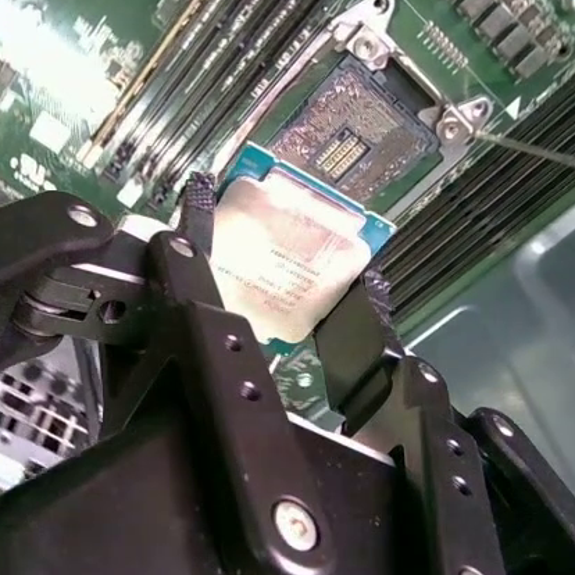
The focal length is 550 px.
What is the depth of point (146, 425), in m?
0.075
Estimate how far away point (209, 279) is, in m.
0.105
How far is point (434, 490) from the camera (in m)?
0.080
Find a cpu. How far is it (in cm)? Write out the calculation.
Location: (304, 252)
Opposite edges: (214, 213), (343, 292)
Span in pixels = sqrt((343 - 214)^2 + (292 - 213)^2) = 151 px
Physical span: about 4.1 cm
Distance from the camera = focal length * physical span / span in pixels = 550 * 4.1 / 151 = 14.9 cm
